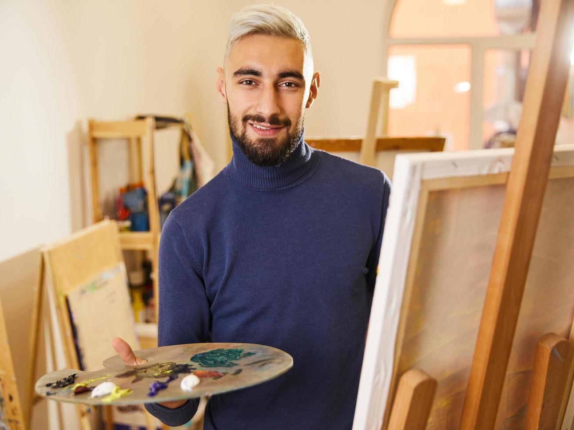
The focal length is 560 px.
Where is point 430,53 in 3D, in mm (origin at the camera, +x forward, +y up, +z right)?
(5147, 1471, 1308)

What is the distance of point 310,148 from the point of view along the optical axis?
1.20 m

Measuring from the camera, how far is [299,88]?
1081 mm

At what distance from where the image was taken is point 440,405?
2.79 ft

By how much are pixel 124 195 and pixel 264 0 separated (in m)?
3.07

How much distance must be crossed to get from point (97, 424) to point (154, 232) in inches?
36.1

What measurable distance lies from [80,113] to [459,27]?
3.75 m

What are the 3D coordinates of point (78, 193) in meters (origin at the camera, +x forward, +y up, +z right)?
(2.43, 0.09, -0.90)

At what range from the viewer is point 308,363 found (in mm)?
1098

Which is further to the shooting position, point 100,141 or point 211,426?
point 100,141

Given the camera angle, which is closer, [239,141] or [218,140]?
[239,141]

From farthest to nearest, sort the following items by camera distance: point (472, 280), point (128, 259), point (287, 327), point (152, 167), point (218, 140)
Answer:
1. point (218, 140)
2. point (128, 259)
3. point (152, 167)
4. point (287, 327)
5. point (472, 280)

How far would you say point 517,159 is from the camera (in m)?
0.74

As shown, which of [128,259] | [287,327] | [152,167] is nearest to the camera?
[287,327]

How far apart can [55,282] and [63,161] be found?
634 millimetres

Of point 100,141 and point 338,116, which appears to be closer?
point 100,141

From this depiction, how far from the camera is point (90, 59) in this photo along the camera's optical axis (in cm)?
250

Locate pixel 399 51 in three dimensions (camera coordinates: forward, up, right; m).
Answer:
(5.11, 1.48, 1.02)

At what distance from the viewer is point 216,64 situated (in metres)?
4.49

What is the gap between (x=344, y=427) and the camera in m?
1.14

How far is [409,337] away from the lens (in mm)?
774

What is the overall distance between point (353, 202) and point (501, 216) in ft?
1.34

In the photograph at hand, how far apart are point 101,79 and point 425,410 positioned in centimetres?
229
